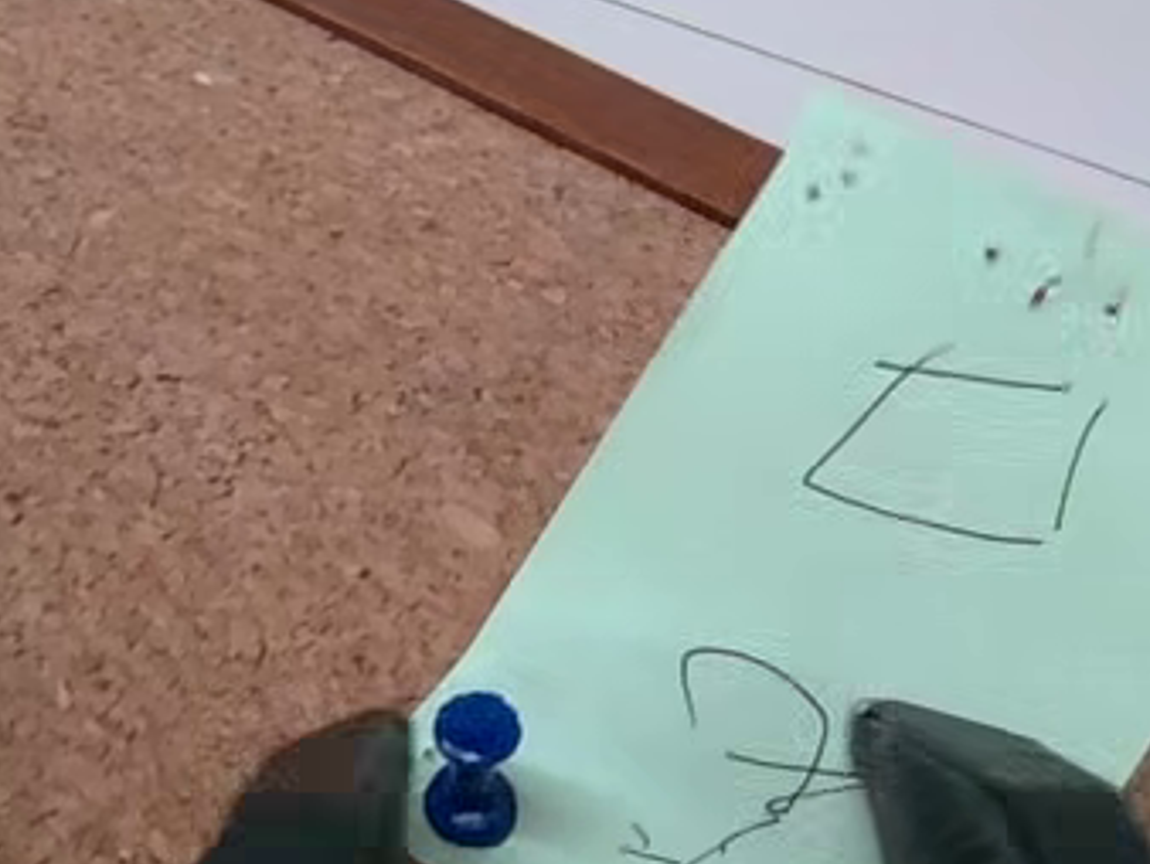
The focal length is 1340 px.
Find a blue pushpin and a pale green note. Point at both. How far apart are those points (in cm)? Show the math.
Blue pushpin: at (474, 729), depth ≈ 10.0 cm
Pale green note: at (967, 450), depth ≈ 10.4 cm
Offset in the image plane ≈ 4.4 cm
Depth offset = 10.4 − 10.0 = 0.4 cm
Straight-line distance = √(offset in the image plane² + depth offset²) = √(4.4² + 0.4²) = 4.4 cm
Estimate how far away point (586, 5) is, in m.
0.217
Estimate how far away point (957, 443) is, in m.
0.105
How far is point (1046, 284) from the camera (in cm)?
10.3
